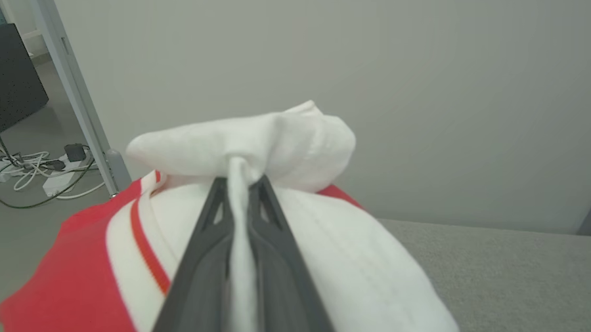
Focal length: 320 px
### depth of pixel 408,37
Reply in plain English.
Roughly 0.484 m from the viewpoint.

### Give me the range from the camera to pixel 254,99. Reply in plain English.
Roughly 0.587 m.

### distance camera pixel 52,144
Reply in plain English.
Close to 1.263 m.

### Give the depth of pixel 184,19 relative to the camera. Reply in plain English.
Pixel 184,19 sits about 0.523 m away.

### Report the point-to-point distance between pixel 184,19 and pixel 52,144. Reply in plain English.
About 1.154 m, straight-line.

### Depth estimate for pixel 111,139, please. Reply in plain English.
Estimated at 0.718 m.

